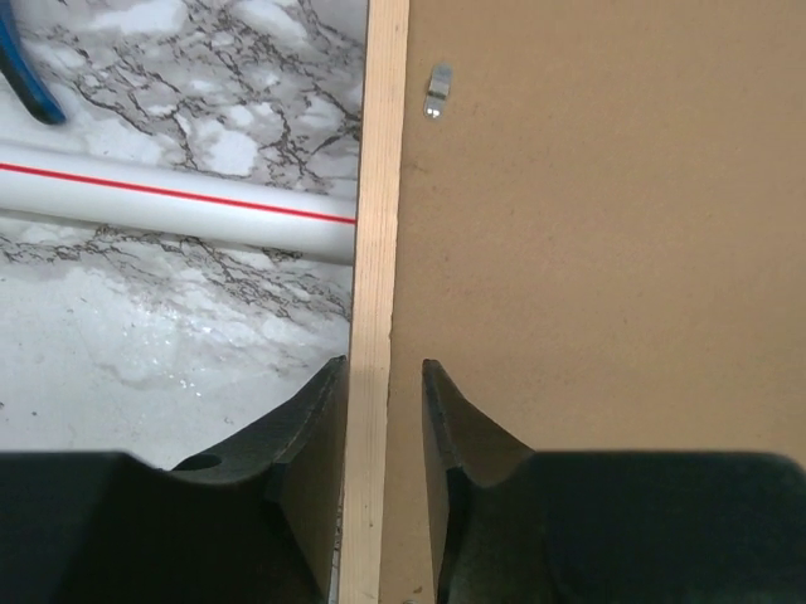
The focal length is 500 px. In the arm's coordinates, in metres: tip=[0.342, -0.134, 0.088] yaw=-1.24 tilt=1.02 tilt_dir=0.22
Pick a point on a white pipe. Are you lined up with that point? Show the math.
White pipe: pixel (52, 183)
Spot straight below the gripper: (376, 371)
Offset right in the picture: about -0.121 m
Offset up in the picture: about 0.070 m
Picture right, in the arm's axes = (cos(yaw), sin(yaw)) = (cos(-1.24), sin(-1.24)) = (0.325, -0.946)
Picture up, in the arm's axes = (-sin(yaw), cos(yaw)) = (0.946, 0.325)
Move = offset right * picture right + offset up * picture up = -0.121 * (0.325, -0.946) + 0.070 * (0.946, 0.325) = (0.027, 0.137) m
New position = tip + move = (0.342, -0.134) + (0.027, 0.137) = (0.369, 0.003) m
Length of the move = sqrt(0.027^2 + 0.137^2) = 0.140 m
Lined up (within 0.02 m)? 0.140 >= 0.02, so no
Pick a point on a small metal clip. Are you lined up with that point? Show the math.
Small metal clip: pixel (443, 72)
Spot straight below the gripper: (376, 371)
Offset right in the picture: about 0.025 m
Offset up in the picture: about 0.115 m
Picture right, in the arm's axes = (cos(yaw), sin(yaw)) = (cos(-1.24), sin(-1.24)) = (0.325, -0.946)
Picture up, in the arm's axes = (-sin(yaw), cos(yaw)) = (0.946, 0.325)
Move = offset right * picture right + offset up * picture up = 0.025 * (0.325, -0.946) + 0.115 * (0.946, 0.325) = (0.117, 0.014) m
New position = tip + move = (0.342, -0.134) + (0.117, 0.014) = (0.459, -0.120) m
Length of the move = sqrt(0.117^2 + 0.014^2) = 0.118 m
Lined up (within 0.02 m)? 0.118 >= 0.02, so no
